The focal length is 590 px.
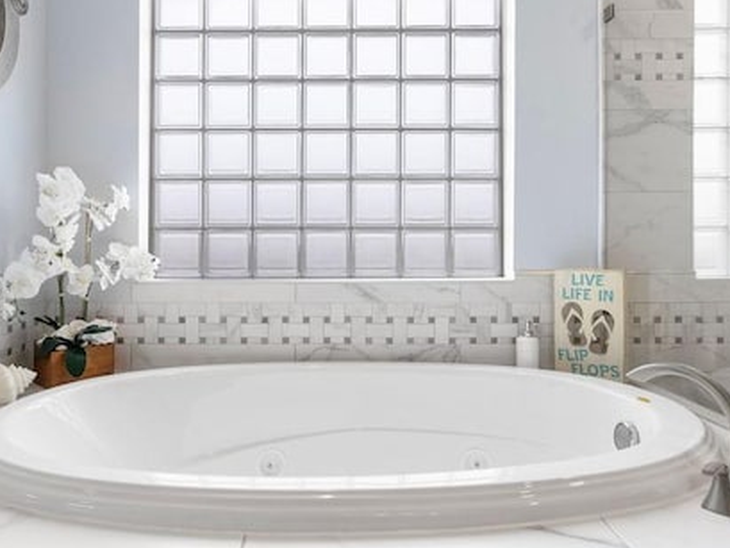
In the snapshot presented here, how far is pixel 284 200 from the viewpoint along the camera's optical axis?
2.31 metres

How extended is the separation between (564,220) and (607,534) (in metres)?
1.40

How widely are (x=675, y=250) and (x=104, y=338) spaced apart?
1.71 meters

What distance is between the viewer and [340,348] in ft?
6.70

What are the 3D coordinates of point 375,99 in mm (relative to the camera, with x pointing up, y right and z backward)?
(682, 36, -2317)

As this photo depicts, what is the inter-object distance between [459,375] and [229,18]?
1.61 metres

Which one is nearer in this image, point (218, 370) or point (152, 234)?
point (218, 370)

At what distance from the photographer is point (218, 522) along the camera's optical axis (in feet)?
2.68

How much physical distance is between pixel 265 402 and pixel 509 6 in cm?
166

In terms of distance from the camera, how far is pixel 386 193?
2327 millimetres

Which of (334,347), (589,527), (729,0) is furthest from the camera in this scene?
(334,347)

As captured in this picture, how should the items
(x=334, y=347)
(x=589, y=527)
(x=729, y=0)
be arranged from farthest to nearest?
(x=334, y=347), (x=729, y=0), (x=589, y=527)

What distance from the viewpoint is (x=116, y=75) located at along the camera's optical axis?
206 cm

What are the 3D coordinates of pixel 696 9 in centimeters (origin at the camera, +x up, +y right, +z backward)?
(69, 87, -162)

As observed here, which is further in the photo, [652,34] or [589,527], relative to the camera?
[652,34]

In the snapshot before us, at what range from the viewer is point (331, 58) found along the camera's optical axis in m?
2.31

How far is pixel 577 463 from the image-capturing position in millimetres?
964

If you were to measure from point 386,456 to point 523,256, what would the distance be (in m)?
0.84

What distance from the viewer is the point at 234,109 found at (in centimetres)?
229

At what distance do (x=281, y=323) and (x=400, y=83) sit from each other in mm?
1056

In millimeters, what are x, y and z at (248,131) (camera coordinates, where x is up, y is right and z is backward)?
(560, -461, -2296)

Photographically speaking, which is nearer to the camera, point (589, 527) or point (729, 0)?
point (589, 527)

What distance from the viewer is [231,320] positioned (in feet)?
6.65
